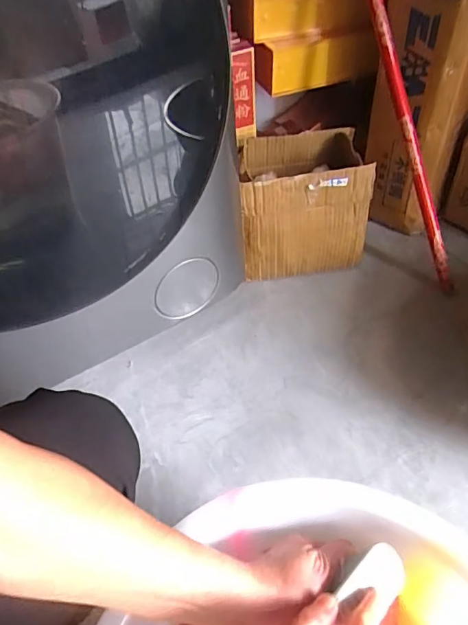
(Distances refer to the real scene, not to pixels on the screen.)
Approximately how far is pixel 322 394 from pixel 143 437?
0.916 feet

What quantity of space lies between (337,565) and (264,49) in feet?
2.519

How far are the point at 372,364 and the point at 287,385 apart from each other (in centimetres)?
14.1

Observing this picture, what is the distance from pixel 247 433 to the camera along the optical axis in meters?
0.707

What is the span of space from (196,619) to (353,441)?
41.1 centimetres

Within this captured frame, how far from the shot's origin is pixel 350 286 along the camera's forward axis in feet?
2.846

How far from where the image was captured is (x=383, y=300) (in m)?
0.832

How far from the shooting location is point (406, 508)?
0.365 m

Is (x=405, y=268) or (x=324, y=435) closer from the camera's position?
(x=324, y=435)

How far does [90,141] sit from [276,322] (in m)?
0.582

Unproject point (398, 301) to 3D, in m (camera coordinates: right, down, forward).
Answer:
(0.287, -0.019, 0.827)

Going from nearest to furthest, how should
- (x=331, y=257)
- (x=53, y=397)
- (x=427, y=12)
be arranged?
1. (x=53, y=397)
2. (x=427, y=12)
3. (x=331, y=257)

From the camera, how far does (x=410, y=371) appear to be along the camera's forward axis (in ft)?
2.398

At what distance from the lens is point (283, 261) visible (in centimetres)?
85.0

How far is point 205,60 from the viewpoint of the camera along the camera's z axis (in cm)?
94.2

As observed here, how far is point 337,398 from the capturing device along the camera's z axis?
720 millimetres

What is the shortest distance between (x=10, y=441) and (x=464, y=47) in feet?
2.494

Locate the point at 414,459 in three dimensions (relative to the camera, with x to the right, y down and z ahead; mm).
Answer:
(249, 204, 655)

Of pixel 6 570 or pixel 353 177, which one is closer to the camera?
pixel 6 570

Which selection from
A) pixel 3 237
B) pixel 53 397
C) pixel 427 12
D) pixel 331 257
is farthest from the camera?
pixel 331 257

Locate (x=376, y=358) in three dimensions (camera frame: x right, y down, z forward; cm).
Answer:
(22.8, 7.3, 75.7)

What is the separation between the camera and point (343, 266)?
887mm

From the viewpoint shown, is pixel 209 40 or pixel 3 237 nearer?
pixel 3 237
